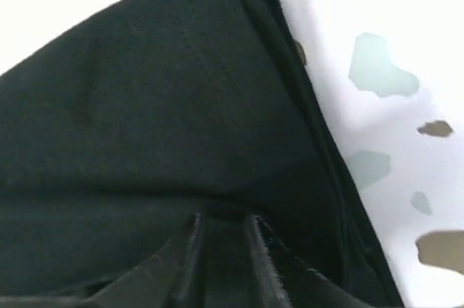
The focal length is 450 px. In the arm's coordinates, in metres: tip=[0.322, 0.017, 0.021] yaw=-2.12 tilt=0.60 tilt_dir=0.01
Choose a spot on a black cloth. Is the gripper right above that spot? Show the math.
Black cloth: pixel (169, 107)
Spot straight below the gripper: (237, 209)
Offset right in the image ≈ -0.023 m
Offset up in the image ≈ 0.036 m
Image right, in the arm's axes = (cos(yaw), sin(yaw)) = (cos(-2.12), sin(-2.12)) = (-0.522, -0.853)
Image up, in the arm's axes = (-sin(yaw), cos(yaw)) = (0.853, -0.522)
Move = offset right * image right + offset up * image up = -0.023 * (-0.522, -0.853) + 0.036 * (0.853, -0.522) = (0.043, 0.001) m
Goal = tip + move = (0.322, 0.017) + (0.043, 0.001) = (0.365, 0.018) m
Distance to move = sqrt(0.043^2 + 0.001^2) = 0.043 m
Lined up (within 0.02 m)? 0.043 >= 0.02, so no
